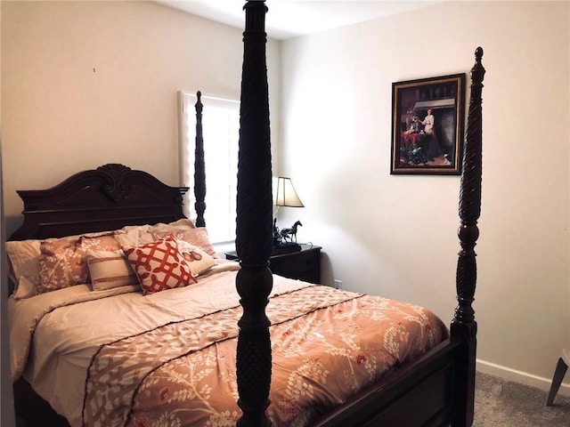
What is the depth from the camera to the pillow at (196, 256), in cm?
285.0
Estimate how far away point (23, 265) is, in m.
2.506
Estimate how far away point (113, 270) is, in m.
2.510
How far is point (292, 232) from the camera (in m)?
3.988
